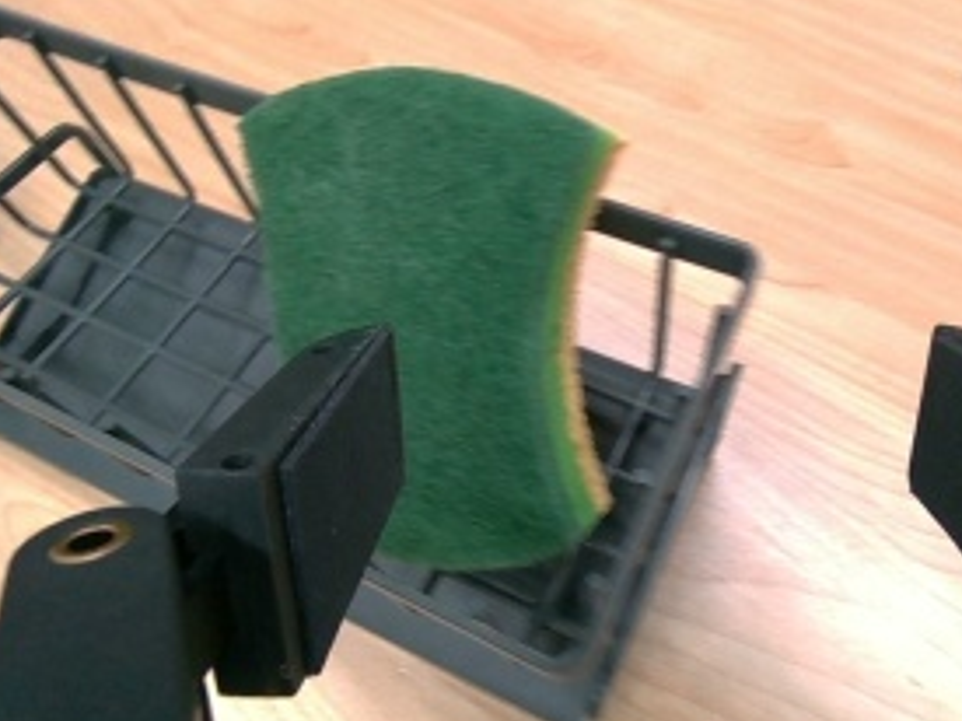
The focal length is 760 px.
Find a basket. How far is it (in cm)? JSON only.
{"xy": [64, 299], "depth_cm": 24.8}
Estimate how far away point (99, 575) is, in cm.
6.1
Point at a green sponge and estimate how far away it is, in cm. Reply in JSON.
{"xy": [425, 173], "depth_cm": 14.4}
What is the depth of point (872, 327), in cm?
26.8
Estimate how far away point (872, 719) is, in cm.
20.2
